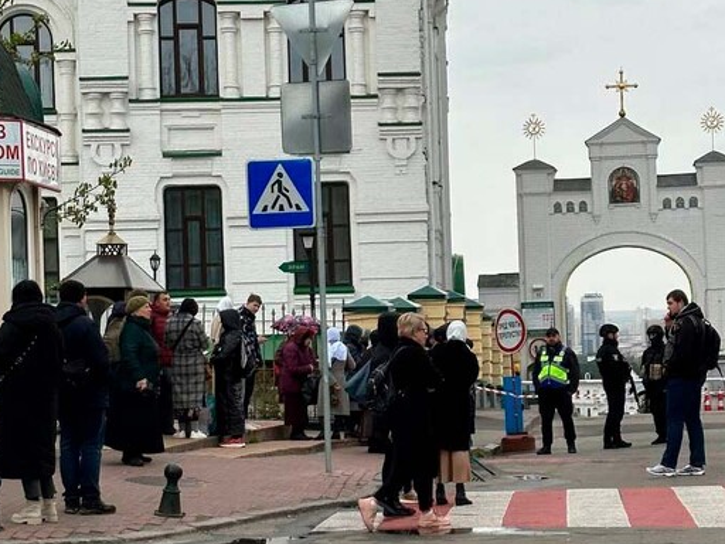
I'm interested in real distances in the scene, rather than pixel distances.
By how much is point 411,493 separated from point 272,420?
34.2 ft

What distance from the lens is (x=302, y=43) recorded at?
18.3 meters

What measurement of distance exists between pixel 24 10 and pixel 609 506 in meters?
30.6

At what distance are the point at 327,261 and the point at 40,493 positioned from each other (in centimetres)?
2827

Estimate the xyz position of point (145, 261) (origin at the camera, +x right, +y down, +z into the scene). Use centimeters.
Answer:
(-491, -24, 4198)

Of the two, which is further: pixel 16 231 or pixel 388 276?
pixel 388 276

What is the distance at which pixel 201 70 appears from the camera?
139 feet

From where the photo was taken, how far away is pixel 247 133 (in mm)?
42215

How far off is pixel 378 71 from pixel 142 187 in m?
5.96

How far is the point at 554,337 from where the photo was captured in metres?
24.4

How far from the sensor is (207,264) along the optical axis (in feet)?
139

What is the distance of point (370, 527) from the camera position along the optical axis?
13.5 m

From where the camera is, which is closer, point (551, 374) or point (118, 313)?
point (118, 313)

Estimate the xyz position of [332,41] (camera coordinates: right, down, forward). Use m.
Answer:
(-0.30, -2.29, 18.49)

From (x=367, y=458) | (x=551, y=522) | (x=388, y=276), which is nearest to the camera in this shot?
(x=551, y=522)

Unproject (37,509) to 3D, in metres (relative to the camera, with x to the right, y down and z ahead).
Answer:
(-2.42, 1.77, 13.84)

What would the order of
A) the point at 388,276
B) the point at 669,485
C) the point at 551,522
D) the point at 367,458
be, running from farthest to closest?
the point at 388,276 > the point at 367,458 > the point at 669,485 > the point at 551,522

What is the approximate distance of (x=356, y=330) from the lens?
2552cm

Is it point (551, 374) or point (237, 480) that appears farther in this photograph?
point (551, 374)

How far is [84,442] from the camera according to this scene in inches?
572

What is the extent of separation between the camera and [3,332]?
13.6 meters

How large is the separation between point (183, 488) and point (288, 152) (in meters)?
3.77

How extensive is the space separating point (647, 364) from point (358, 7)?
1876 cm
